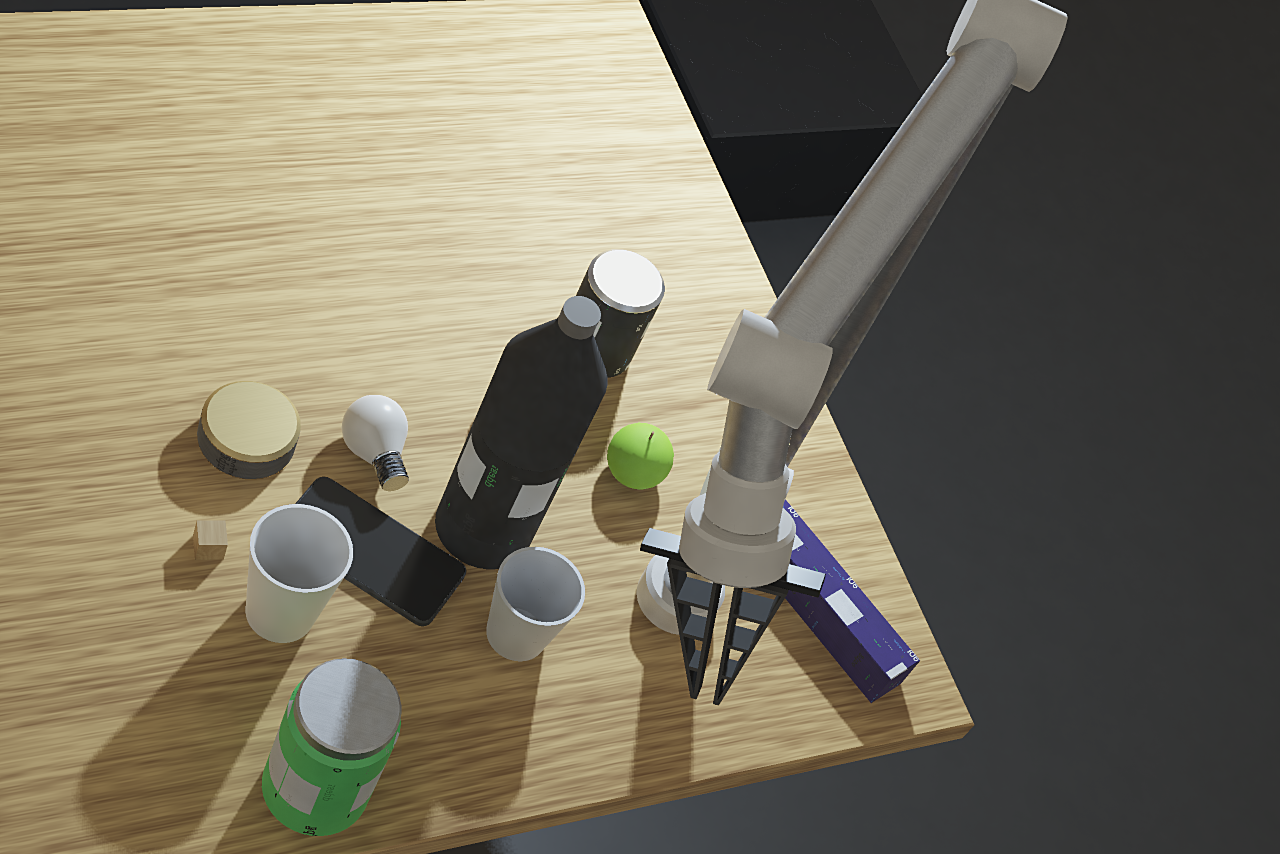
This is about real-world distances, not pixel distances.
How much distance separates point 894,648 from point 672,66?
1680 millimetres

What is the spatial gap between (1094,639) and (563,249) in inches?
57.06

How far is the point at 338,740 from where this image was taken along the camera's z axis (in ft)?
4.963

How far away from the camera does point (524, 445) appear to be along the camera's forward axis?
1.665 m

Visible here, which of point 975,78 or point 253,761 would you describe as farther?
point 253,761

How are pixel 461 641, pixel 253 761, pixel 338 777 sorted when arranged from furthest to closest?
pixel 461 641, pixel 253 761, pixel 338 777

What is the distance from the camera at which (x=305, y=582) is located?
1.728 meters

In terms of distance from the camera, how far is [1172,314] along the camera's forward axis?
365.8 centimetres

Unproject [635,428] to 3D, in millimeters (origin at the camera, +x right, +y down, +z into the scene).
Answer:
(-4, 1, 1884)

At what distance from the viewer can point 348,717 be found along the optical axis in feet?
5.006

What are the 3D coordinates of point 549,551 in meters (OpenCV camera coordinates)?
(-0.076, 0.104, 1.741)

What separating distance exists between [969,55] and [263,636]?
0.750 meters

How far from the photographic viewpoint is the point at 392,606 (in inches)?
69.04

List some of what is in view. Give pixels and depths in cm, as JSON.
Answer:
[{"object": "jar", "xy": [331, 747], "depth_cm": 150.9}, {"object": "bottle", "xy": [523, 437], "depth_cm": 165.9}]

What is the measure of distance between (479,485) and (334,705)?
0.269 meters

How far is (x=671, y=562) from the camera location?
136.9 cm

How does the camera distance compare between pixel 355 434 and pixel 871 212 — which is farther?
pixel 355 434

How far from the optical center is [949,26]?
393.5cm
